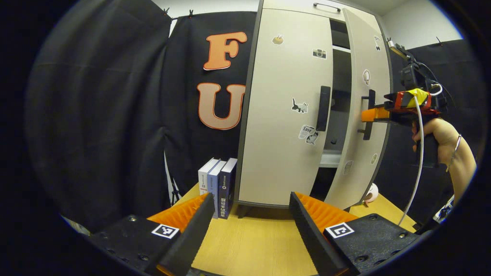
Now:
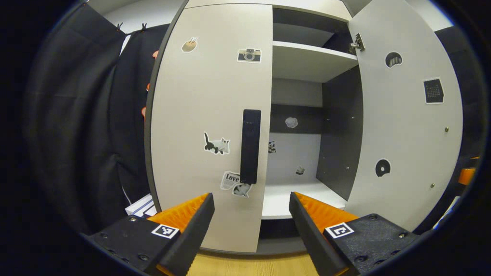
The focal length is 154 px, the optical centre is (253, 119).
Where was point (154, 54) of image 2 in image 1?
[207, 38]
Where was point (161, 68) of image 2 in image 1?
[257, 55]
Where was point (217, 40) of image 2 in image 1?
[297, 40]
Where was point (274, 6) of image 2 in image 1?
[330, 19]
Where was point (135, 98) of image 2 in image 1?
[187, 77]
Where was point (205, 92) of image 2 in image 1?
[293, 74]
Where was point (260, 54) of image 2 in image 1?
[326, 54]
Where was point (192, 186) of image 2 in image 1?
[277, 138]
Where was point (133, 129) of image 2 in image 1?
[185, 104]
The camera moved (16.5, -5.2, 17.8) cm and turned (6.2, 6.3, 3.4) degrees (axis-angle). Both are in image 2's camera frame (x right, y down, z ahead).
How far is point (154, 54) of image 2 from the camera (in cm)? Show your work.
Match in image 1: (207, 38)
Lens distortion: too large to triangulate
Depth ≈ 74.9 cm
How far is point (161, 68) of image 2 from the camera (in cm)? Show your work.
Match in image 1: (257, 55)
Lens distortion: too large to triangulate
Depth ≈ 29.8 cm
